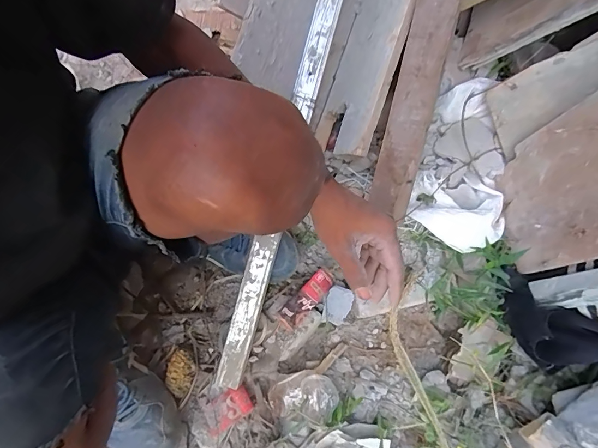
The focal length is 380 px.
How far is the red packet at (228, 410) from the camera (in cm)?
55.2
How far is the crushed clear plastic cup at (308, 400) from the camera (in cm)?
53.6
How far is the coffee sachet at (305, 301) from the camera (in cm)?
57.7
